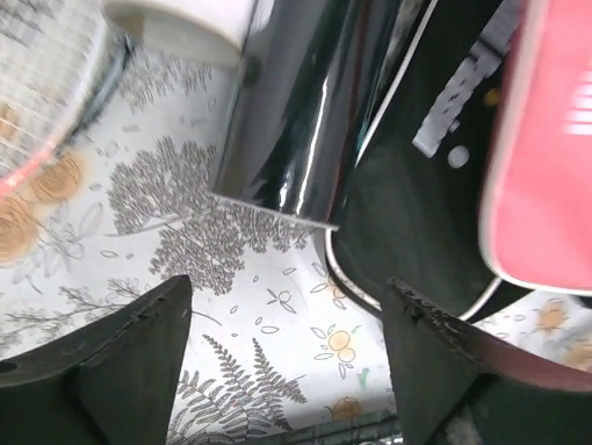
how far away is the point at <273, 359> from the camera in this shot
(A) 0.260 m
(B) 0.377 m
(A) 0.260 m
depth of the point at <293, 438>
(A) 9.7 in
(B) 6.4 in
(A) 9.7 in
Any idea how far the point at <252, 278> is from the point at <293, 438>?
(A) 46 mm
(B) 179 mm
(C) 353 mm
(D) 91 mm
(D) 91 mm
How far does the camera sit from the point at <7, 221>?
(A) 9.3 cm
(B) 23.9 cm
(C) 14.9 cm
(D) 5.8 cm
(B) 23.9 cm
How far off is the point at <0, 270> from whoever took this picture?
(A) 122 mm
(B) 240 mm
(B) 240 mm
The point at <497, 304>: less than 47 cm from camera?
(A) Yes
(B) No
(A) Yes
